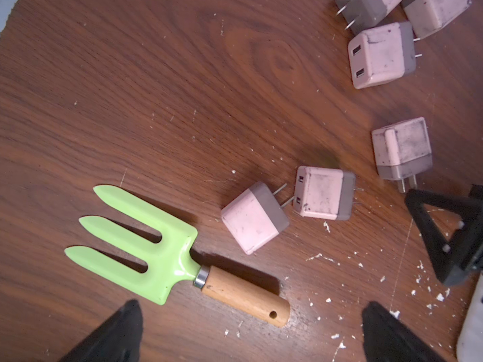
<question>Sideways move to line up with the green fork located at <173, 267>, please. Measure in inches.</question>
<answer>2.4 in to the left</answer>
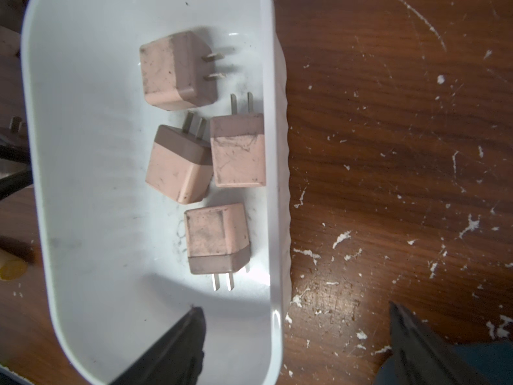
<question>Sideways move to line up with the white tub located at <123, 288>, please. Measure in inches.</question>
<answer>5.5 in to the left</answer>
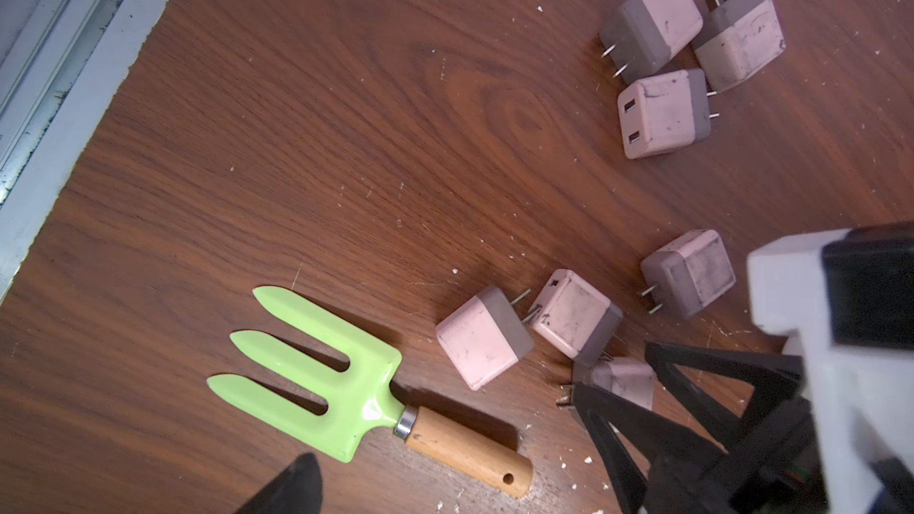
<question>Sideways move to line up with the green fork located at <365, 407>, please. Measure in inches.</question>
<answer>2.6 in to the left</answer>
